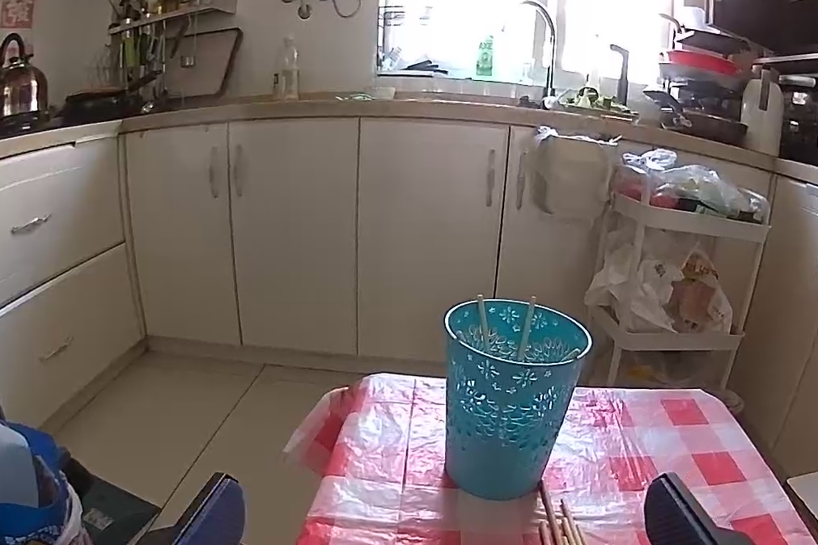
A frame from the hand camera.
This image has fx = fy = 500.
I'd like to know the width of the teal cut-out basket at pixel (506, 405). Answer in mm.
106 millimetres.

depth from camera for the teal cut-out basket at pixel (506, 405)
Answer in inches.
15.7 inches.

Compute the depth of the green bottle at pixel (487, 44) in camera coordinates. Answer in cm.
151.1 centimetres.

